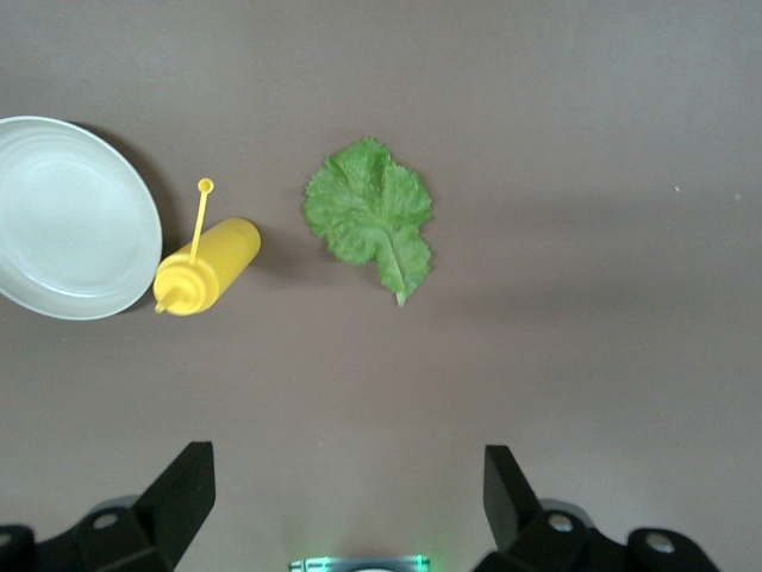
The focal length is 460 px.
If the yellow plastic squeeze bottle at (194, 274) were moved halfway toward the lettuce leaf, would it then be left of the lettuce leaf in the camera's view? Yes
Imagine arms parked at each side of the frame. Which arm, left or right, would need to stretch more to reach the yellow plastic squeeze bottle at (194, 274)? Right
